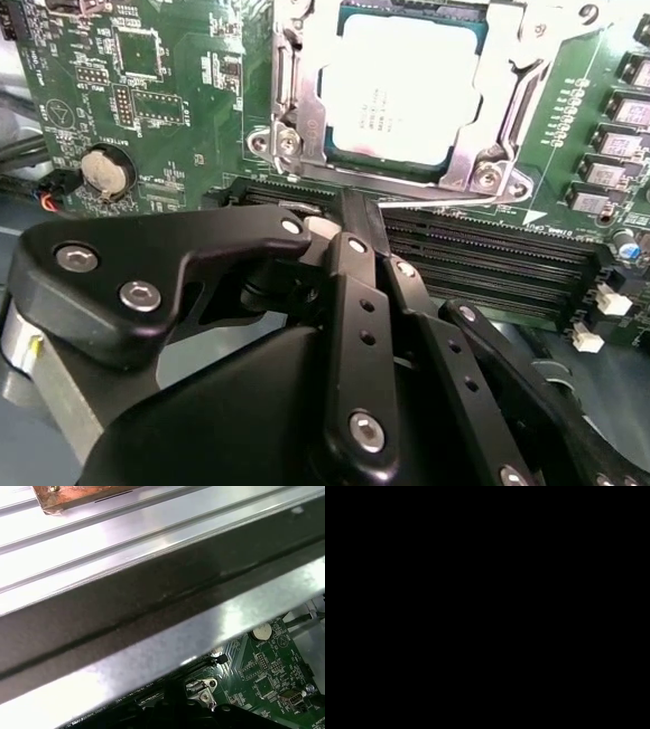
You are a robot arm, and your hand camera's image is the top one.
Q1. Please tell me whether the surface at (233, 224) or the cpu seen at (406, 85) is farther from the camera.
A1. the cpu seen at (406, 85)

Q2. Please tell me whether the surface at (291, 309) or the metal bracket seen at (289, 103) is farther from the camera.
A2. the metal bracket seen at (289, 103)

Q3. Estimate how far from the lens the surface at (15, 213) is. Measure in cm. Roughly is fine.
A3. 22 cm

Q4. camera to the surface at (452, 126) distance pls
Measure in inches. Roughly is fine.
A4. 6 in

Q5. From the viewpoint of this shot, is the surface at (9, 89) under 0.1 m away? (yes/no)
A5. no

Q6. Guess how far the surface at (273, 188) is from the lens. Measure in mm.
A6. 174 mm

